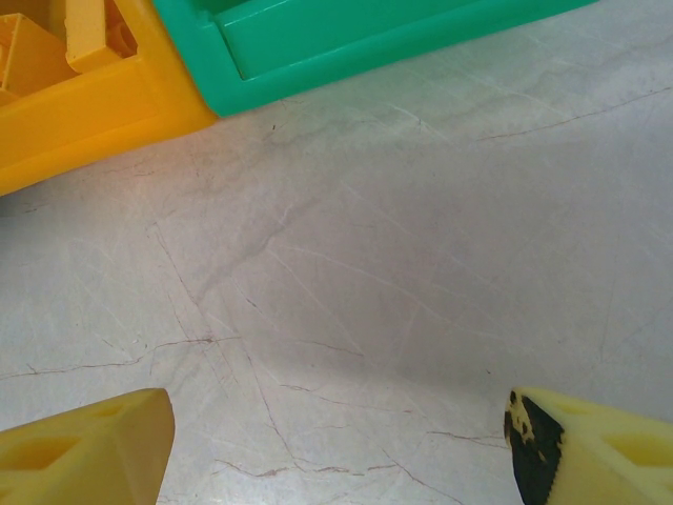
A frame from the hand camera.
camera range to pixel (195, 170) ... 0.178 meters
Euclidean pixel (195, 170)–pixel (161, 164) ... 0.019 meters
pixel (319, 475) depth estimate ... 0.141 meters
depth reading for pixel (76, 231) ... 0.196 meters
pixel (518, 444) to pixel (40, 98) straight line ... 0.183 meters
